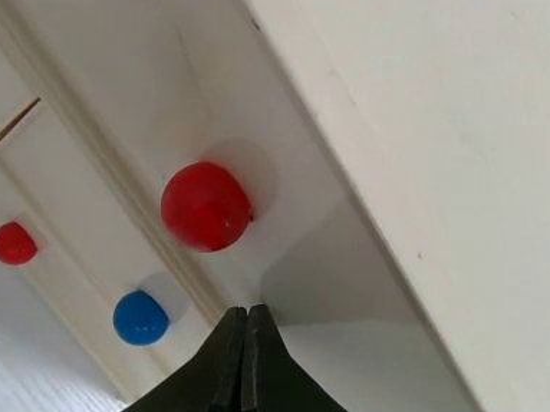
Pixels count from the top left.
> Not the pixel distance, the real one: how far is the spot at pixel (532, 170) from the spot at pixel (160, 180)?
3.4 inches
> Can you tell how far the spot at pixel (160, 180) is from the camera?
5.3 inches
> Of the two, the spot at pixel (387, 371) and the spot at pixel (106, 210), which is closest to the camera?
the spot at pixel (387, 371)
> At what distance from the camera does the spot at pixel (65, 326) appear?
11.4 inches
